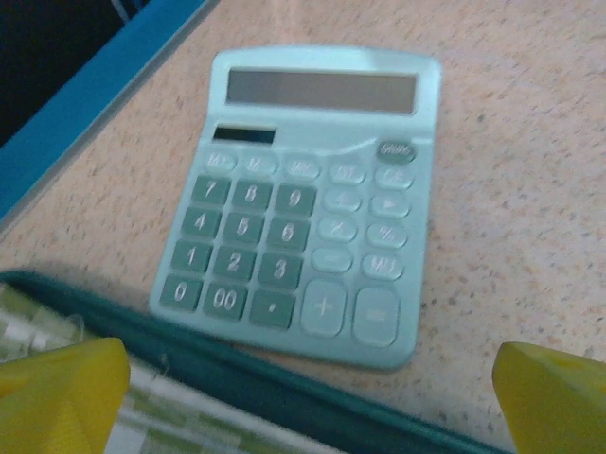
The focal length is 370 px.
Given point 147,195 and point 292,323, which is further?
point 147,195

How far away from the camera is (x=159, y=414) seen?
14.6 centimetres

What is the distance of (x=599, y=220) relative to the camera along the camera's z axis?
0.17 metres

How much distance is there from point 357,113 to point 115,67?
0.22m

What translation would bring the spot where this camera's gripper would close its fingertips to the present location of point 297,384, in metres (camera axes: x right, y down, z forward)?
(-0.003, 0.027, 0.049)

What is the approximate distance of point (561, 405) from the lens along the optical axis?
6.9 cm

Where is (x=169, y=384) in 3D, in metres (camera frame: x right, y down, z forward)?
(-0.055, 0.065, 0.151)

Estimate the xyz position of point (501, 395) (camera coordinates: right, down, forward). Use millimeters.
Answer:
(49, 42, 90)

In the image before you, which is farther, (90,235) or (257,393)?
(90,235)

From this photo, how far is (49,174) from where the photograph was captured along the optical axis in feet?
0.78

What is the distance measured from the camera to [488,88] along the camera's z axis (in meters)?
0.22

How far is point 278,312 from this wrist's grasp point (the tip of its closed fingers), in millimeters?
62

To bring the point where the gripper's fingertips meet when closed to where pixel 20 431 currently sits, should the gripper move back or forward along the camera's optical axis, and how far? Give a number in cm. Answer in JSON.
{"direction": "back", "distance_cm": 3.1}

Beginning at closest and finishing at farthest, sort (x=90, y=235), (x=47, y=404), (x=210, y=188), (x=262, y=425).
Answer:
(x=47, y=404) < (x=262, y=425) < (x=210, y=188) < (x=90, y=235)

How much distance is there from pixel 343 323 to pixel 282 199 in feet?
0.20

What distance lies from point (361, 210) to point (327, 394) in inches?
3.06

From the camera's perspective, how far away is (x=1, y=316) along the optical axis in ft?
0.57

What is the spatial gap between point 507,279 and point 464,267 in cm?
1.9

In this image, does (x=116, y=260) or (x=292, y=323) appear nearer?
(x=292, y=323)

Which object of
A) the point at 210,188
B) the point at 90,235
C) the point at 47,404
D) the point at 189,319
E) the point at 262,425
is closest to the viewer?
the point at 47,404

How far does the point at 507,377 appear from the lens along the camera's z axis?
8.7 cm

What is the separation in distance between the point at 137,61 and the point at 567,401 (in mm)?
330

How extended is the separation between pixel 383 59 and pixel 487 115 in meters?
0.07

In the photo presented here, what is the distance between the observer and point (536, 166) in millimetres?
187

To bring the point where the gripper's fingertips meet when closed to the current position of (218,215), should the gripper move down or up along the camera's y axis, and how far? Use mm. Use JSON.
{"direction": "up", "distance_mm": 40}

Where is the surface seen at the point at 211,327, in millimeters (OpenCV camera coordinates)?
(-39, 43, 157)

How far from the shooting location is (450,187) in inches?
7.42
